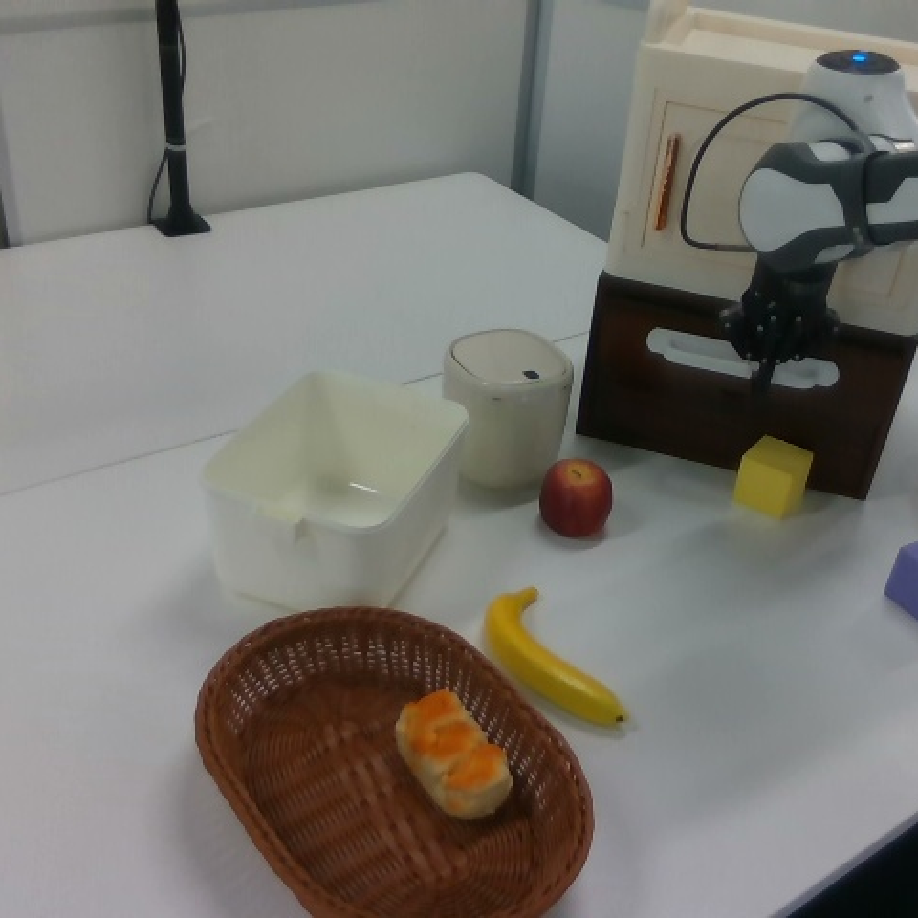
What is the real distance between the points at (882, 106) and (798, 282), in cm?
19.1
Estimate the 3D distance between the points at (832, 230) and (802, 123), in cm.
16.9
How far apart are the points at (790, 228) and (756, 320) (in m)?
0.252
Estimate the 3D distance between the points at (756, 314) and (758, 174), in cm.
24.1
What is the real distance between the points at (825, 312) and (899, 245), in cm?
20.1
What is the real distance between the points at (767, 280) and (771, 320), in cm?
5.1
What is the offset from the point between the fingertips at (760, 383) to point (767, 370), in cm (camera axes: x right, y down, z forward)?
0.2, -1.2, -2.6
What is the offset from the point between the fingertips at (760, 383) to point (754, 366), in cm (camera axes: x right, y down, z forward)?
-1.2, -1.6, -2.6
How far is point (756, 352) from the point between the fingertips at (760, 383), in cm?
4.9
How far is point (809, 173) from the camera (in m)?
0.887
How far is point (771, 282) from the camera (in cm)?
110.7
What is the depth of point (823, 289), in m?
1.109
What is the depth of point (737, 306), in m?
1.155
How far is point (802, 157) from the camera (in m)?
0.906
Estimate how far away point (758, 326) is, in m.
1.162
